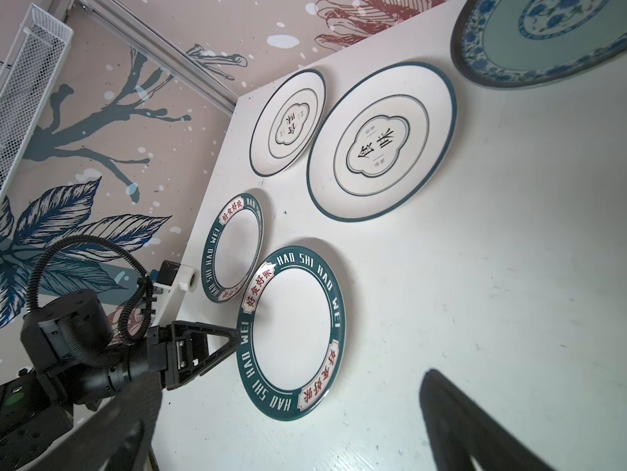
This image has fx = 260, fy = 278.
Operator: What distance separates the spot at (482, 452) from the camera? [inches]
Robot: The depth of the spot at (482, 452) is 2.7 inches.
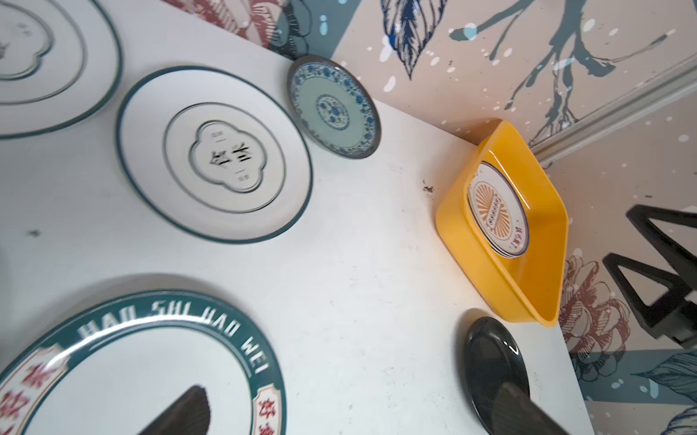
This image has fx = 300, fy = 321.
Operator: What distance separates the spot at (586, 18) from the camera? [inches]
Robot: The depth of the spot at (586, 18) is 17.8 inches.
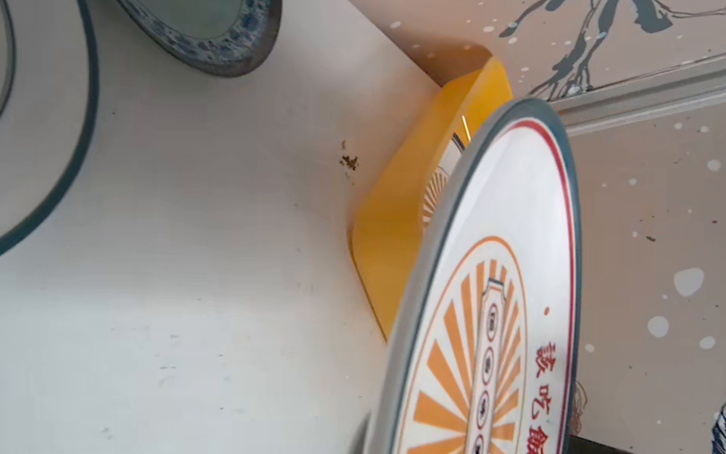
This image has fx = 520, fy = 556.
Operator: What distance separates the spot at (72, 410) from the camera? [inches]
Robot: The depth of the spot at (72, 410) is 8.5 inches.
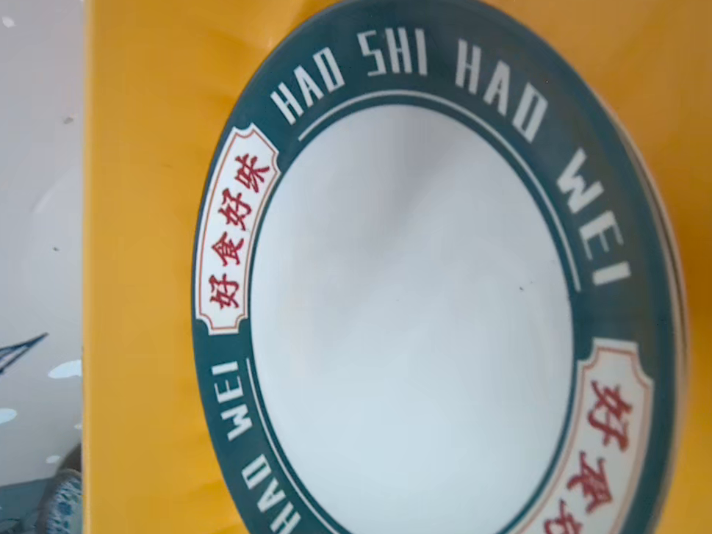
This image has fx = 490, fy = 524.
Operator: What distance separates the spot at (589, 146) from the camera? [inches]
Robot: The depth of the spot at (589, 146) is 3.9 inches.
